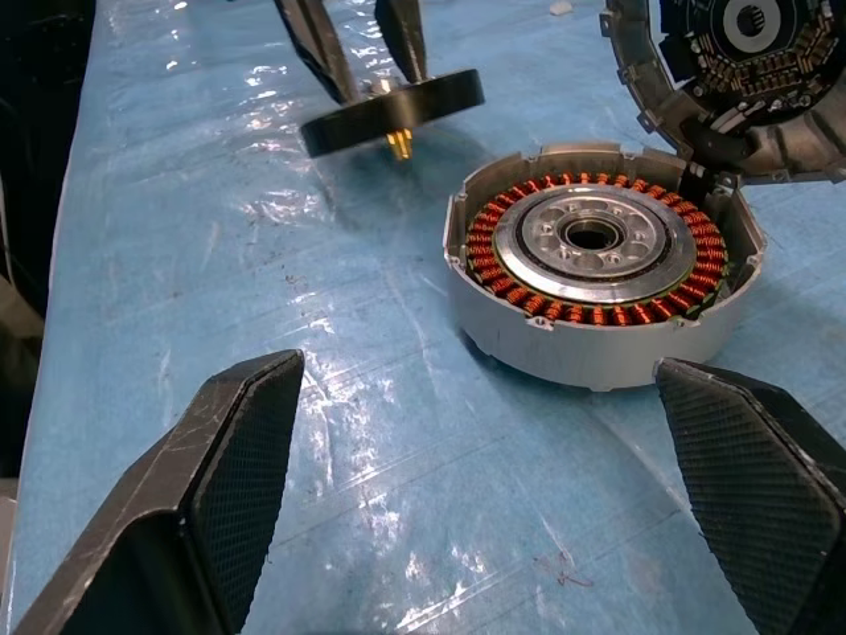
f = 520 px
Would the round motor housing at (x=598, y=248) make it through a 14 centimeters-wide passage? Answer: yes
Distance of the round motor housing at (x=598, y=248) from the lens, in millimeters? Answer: 171 millimeters from the camera.
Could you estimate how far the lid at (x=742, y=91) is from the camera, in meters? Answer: Approximately 0.146 meters.
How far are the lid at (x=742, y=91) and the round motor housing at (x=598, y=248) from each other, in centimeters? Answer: Just about 5.8 centimeters.
